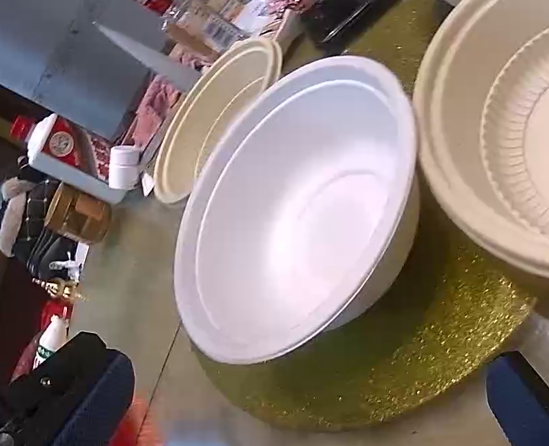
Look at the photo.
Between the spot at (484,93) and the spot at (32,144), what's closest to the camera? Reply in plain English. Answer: The nearer one is the spot at (484,93).
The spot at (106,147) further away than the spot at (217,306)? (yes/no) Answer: Yes
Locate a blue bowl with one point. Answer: There isn't a blue bowl in this view.
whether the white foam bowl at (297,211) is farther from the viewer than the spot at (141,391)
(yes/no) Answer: No
